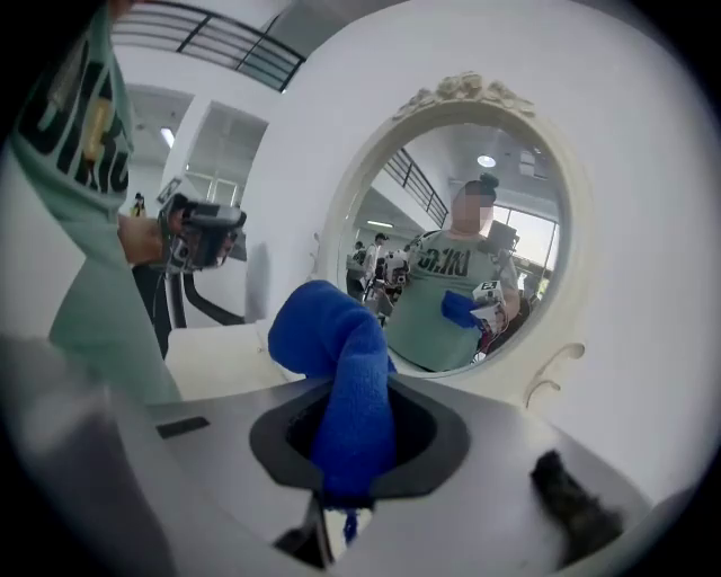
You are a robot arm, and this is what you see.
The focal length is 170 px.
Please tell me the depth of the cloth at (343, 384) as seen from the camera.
77 millimetres from the camera.
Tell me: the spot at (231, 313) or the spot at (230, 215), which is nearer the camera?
I'd say the spot at (230, 215).
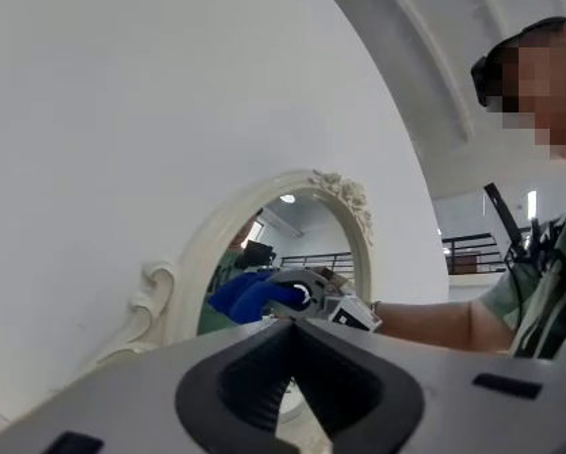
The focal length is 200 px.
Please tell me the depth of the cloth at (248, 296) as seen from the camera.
325 millimetres from the camera.
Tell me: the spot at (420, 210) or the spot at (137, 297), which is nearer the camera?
I'd say the spot at (137, 297).
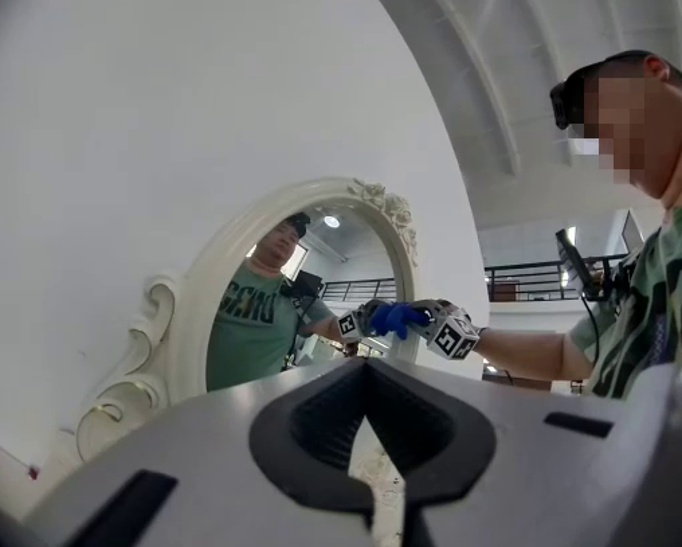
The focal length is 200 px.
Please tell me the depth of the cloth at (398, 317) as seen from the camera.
499 millimetres from the camera.
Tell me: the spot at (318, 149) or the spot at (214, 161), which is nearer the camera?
I'd say the spot at (214, 161).
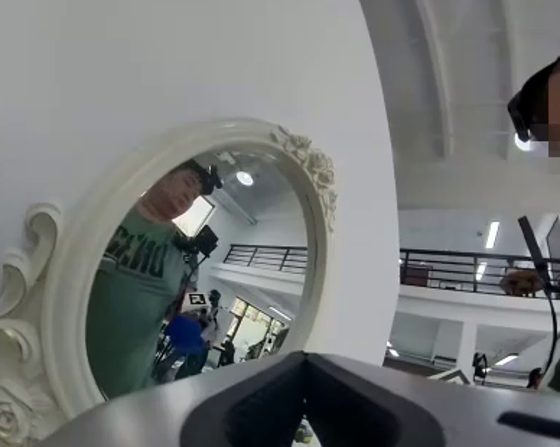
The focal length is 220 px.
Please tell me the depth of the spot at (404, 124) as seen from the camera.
4151 millimetres from the camera.
